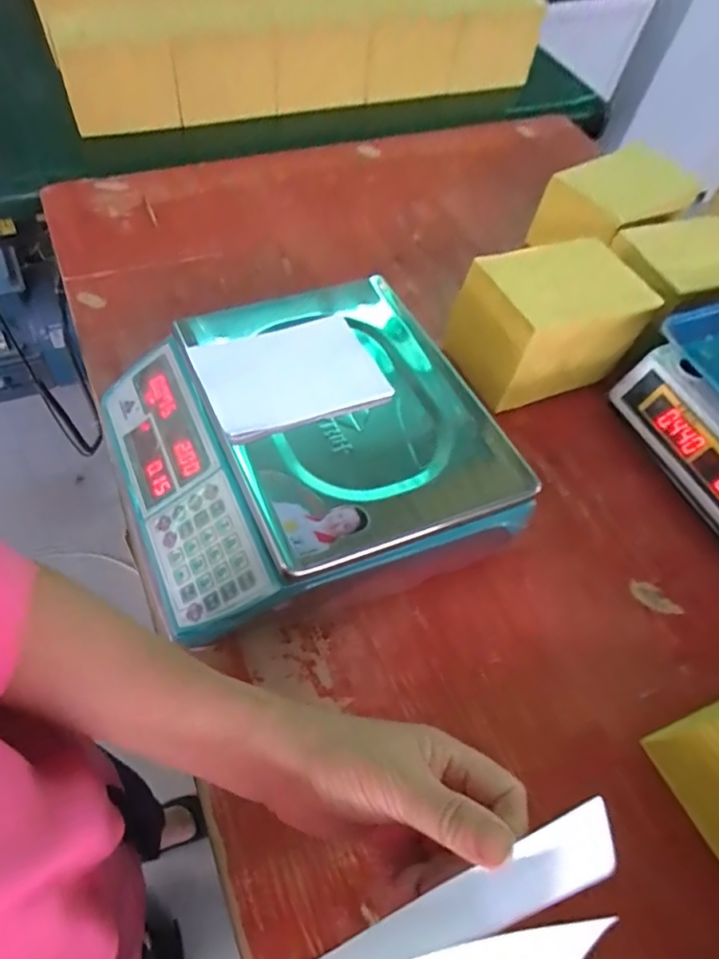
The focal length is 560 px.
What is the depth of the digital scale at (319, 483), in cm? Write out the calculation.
Edge pixels: (155, 603), (530, 466)
Real span ≈ 36.5 cm
Apparent span = sqrt((530 - 155)^2 + (603 - 466)^2) = 399 px
Depth = focal length * real span / apparent span = 560 * 36.5 / 399 = 51.2 cm
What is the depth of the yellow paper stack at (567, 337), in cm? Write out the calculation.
Edge pixels: (451, 307), (662, 307)
Real span ≈ 23.5 cm
Apparent span = 662 - 451 = 211 px
Depth = focal length * real span / apparent span = 560 * 23.5 / 211 = 62.4 cm
